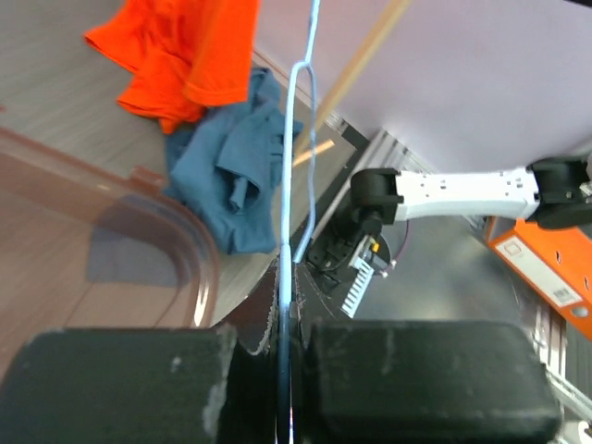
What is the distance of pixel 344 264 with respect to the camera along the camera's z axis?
2.030 ft

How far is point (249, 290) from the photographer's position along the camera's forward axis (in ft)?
1.737

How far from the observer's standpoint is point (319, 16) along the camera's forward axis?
73.3 cm

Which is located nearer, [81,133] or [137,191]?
[137,191]

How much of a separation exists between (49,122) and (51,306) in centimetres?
26.8

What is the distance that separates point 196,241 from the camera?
1.403 feet

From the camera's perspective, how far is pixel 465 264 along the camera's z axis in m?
0.755

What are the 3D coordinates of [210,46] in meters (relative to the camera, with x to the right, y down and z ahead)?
(-0.094, -0.193, 0.392)

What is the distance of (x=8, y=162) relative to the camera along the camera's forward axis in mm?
394

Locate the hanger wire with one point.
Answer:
[294,175]

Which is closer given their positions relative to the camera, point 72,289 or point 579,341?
point 72,289

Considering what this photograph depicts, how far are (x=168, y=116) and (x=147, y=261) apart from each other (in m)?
0.243

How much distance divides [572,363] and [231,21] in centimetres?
89.7

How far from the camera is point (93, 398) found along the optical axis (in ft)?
0.098

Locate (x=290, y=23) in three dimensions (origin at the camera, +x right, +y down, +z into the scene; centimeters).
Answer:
(-1.3, -42.9, 77.1)

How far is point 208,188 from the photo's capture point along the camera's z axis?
1.362 ft

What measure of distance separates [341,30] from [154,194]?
541 mm

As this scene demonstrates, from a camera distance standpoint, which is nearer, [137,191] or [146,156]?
[137,191]
